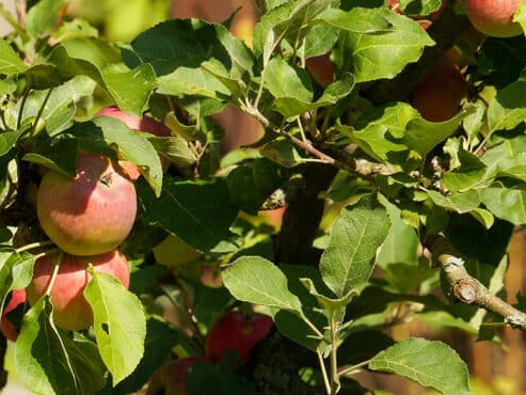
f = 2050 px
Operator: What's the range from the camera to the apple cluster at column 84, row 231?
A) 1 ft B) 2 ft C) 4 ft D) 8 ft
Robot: C)
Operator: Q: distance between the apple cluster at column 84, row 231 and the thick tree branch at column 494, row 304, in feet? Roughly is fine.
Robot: 1 ft
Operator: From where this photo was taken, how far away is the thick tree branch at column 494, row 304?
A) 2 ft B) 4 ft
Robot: B)
